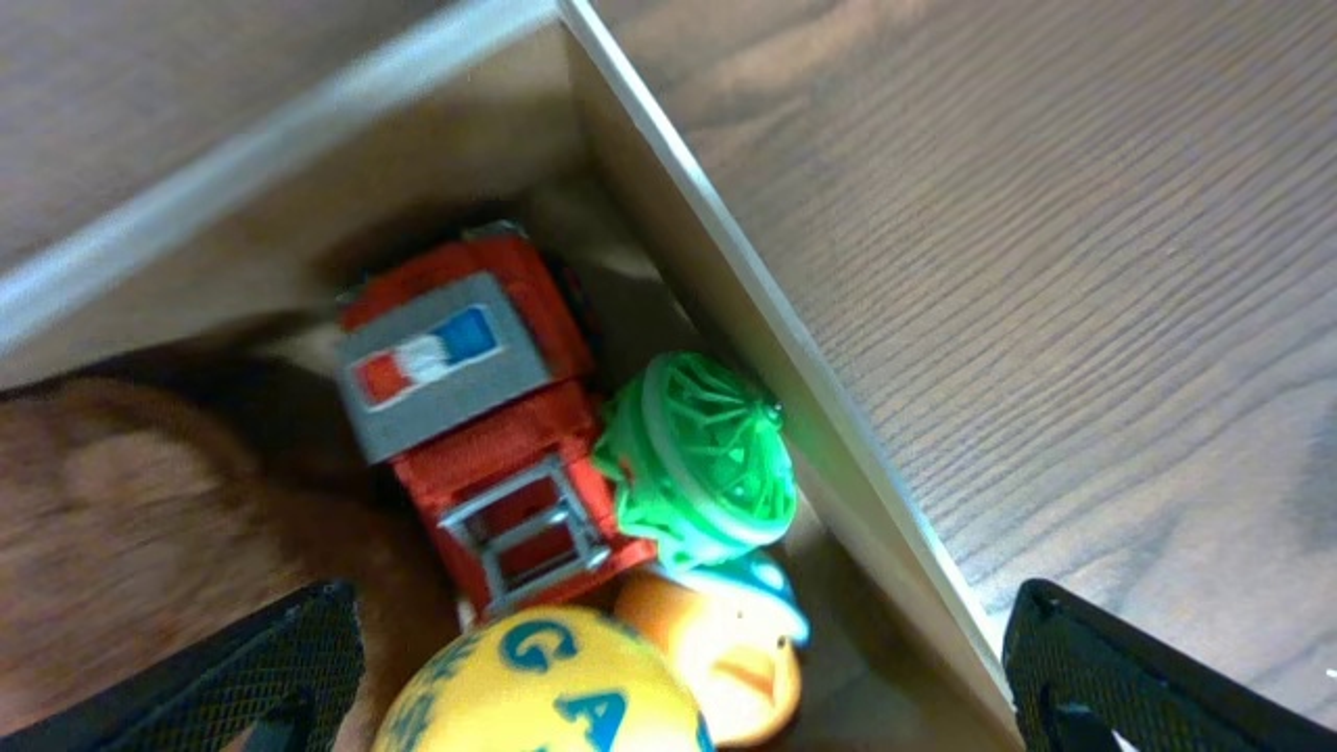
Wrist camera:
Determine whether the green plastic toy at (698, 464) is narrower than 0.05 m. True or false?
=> True.
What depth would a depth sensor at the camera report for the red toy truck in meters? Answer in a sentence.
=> It's 0.139 m away.
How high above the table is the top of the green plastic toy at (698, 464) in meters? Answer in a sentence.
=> Its top is 0.070 m up.
